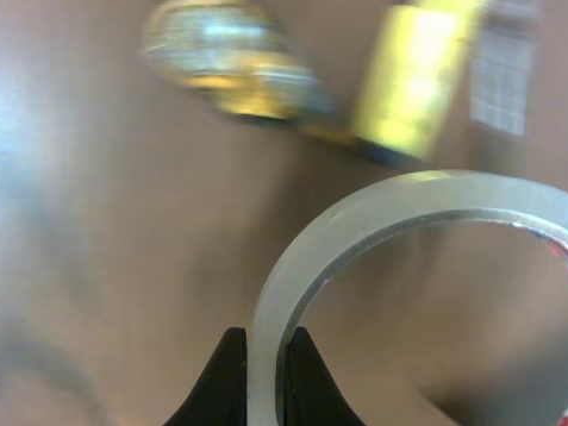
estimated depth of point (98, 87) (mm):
165
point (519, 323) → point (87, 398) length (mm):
307
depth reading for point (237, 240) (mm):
203
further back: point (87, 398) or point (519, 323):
point (519, 323)
